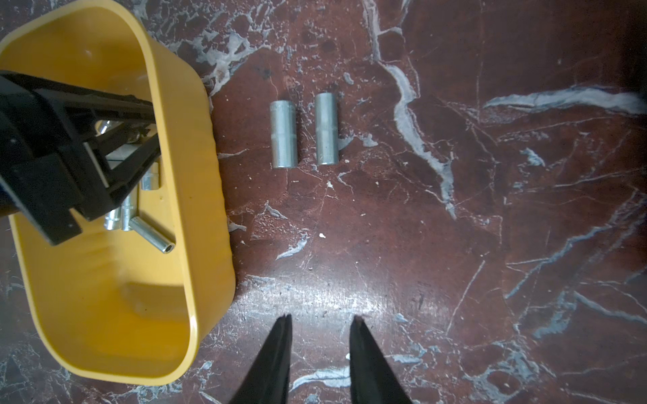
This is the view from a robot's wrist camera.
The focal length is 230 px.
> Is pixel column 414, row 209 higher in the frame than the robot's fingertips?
Yes.
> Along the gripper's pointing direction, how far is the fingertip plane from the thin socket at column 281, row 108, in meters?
The approach-axis offset between the TCP and the thin socket at column 281, row 108 is 0.117 m.
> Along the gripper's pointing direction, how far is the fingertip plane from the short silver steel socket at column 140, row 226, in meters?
The approach-axis offset between the TCP and the short silver steel socket at column 140, row 226 is 0.121 m.
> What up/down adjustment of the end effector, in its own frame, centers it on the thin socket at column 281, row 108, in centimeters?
The up/down offset of the thin socket at column 281, row 108 from the tool axis, in the tool frame, is 6.8 cm up.
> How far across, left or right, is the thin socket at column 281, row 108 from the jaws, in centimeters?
The sideways correction needed to align the end effector with the thin socket at column 281, row 108 is 2.9 cm left.
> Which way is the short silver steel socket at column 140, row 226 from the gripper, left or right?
To center on the short silver steel socket at column 140, row 226, the arm must translate left.
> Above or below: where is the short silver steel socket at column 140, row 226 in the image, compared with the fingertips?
In the image, the short silver steel socket at column 140, row 226 is above the fingertips.
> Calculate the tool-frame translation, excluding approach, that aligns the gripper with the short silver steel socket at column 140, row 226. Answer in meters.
The in-plane displacement from the gripper axis to the short silver steel socket at column 140, row 226 amounts to 0.174 m left and 0.032 m down.
